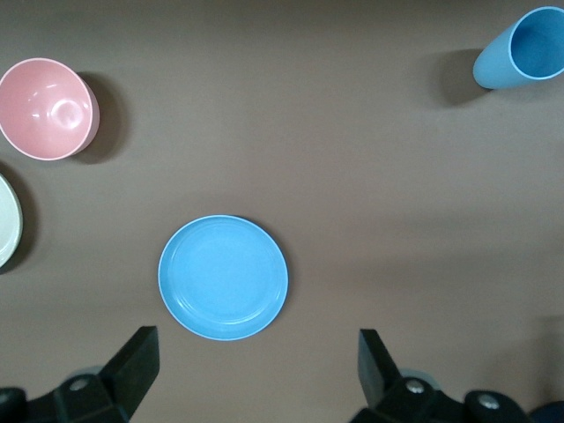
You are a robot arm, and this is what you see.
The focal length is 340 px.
Input: Looking at the image, how far left or right of the fingertips is the blue plate @ (223, 277)? Reply in plain English.
Output: Should be 3.2 inches left.
Input: Is the blue plate @ (223, 277) still farther away than 20 inches along the line the tool tip is pointing? Write 1 for yes and 0 for no.
Output: 0
